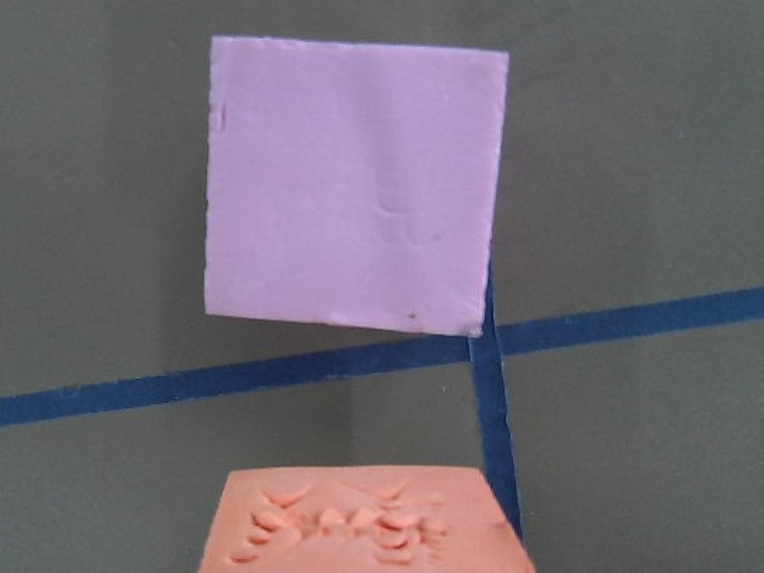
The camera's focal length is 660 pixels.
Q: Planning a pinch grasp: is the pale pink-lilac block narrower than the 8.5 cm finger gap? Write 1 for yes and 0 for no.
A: 1
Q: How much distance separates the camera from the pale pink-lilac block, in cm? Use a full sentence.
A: The range from the camera to the pale pink-lilac block is 14.3 cm.
